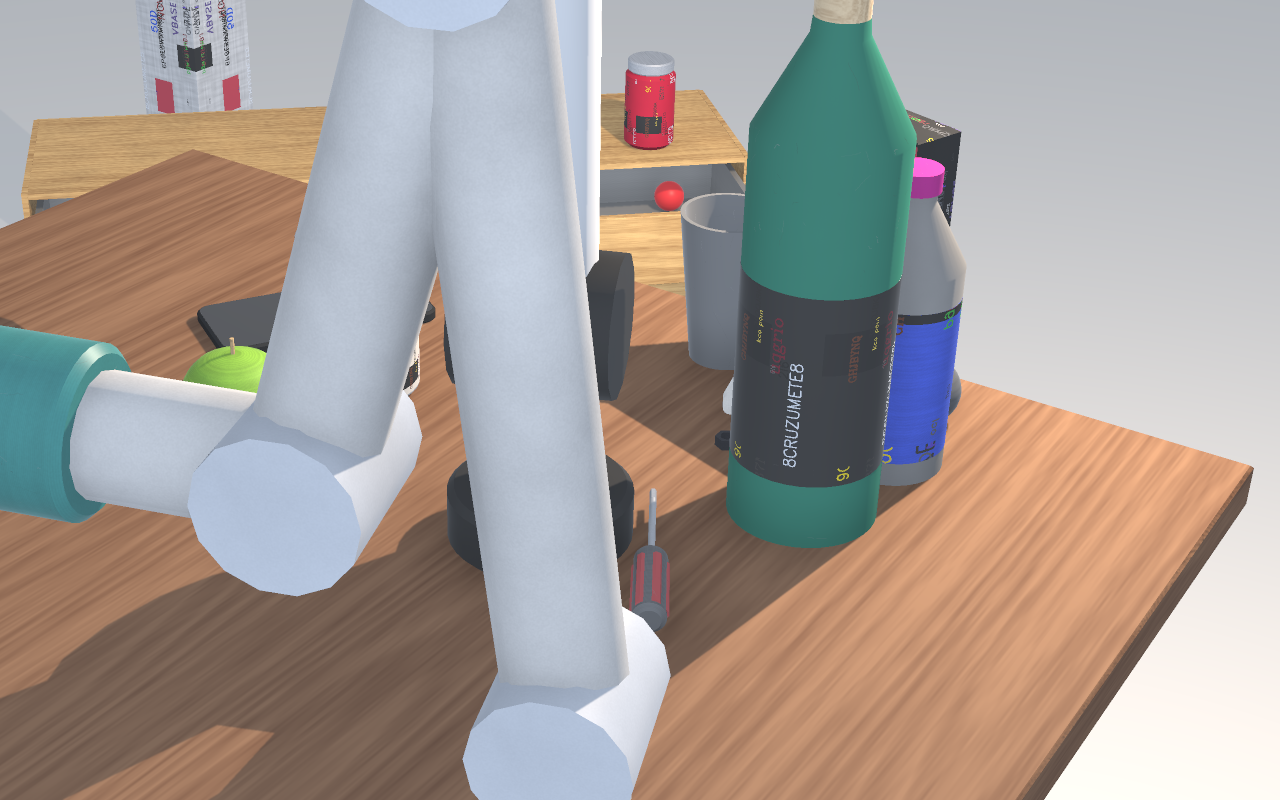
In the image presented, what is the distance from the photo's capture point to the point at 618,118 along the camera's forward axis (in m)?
2.543

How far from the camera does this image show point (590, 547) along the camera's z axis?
0.572 m

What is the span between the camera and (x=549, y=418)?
546 mm

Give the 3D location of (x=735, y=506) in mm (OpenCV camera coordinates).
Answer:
(55, 61, 1086)

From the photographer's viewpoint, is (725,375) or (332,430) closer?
(332,430)

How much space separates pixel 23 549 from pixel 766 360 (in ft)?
1.382

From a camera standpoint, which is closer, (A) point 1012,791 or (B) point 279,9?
(A) point 1012,791

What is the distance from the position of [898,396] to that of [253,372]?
0.378 m

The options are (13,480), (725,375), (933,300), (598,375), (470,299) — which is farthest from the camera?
(725,375)

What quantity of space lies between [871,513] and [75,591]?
441 millimetres

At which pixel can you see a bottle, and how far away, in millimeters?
(819, 288), 992 millimeters

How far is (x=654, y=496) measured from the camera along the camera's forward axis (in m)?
1.090

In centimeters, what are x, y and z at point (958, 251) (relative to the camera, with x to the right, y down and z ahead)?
(18.2, -8.5, 108.6)

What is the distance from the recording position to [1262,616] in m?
2.470

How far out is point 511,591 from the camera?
1.888 ft

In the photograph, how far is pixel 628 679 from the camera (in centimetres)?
60.5

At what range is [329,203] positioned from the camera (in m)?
0.527

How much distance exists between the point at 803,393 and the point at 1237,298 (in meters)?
2.497
